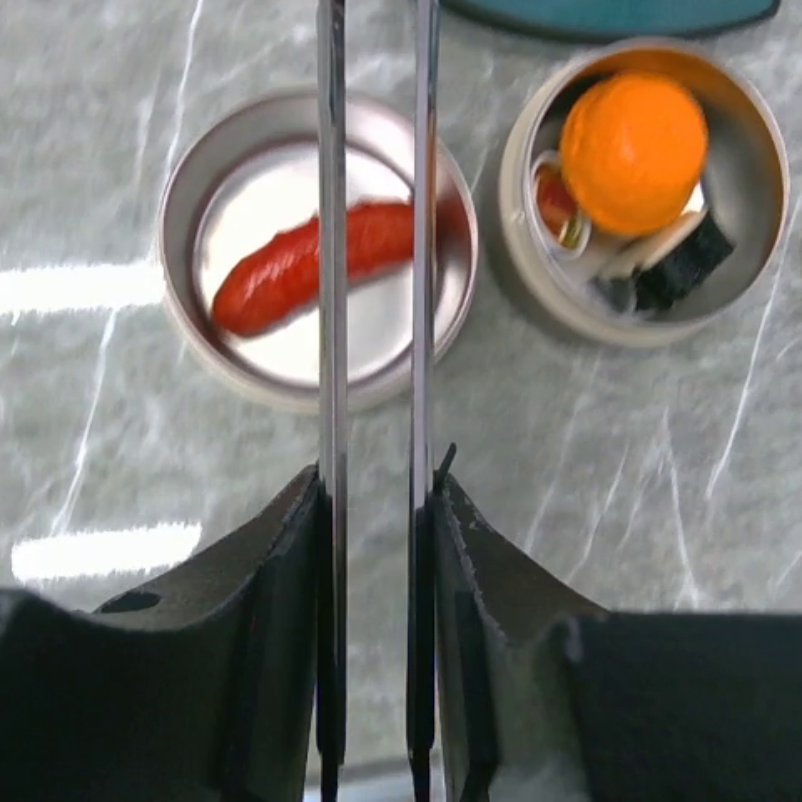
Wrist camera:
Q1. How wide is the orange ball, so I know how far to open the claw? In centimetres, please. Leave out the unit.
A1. 5.6

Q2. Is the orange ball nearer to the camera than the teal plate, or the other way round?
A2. orange ball

